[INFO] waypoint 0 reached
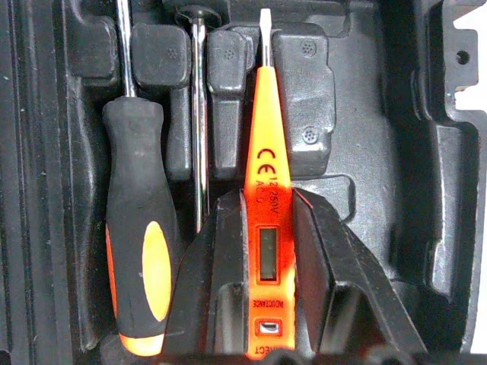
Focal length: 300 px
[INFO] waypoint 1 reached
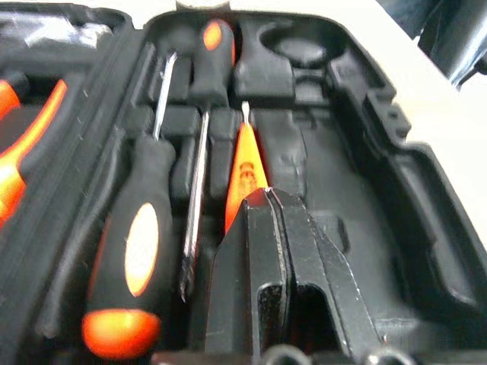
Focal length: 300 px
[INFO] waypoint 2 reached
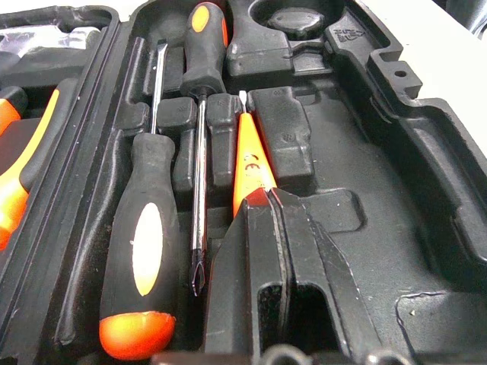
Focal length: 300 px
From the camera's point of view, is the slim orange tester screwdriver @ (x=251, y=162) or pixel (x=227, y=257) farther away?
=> That's the slim orange tester screwdriver @ (x=251, y=162).
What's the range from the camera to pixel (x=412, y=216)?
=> The camera is 11.3 cm from pixel (x=412, y=216).
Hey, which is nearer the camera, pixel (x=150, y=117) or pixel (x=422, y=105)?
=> Going with pixel (x=422, y=105).
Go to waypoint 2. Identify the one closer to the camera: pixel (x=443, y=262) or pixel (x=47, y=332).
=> That's pixel (x=47, y=332).
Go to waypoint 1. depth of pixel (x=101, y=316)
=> Depth: 7.4 cm.
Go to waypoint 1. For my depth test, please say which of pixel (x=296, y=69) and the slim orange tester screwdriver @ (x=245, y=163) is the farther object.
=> Pixel (x=296, y=69) is further away.
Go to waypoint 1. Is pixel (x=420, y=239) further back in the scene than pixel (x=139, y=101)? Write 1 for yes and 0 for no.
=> 0
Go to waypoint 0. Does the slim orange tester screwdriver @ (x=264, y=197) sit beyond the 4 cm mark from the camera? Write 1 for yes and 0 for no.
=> 1
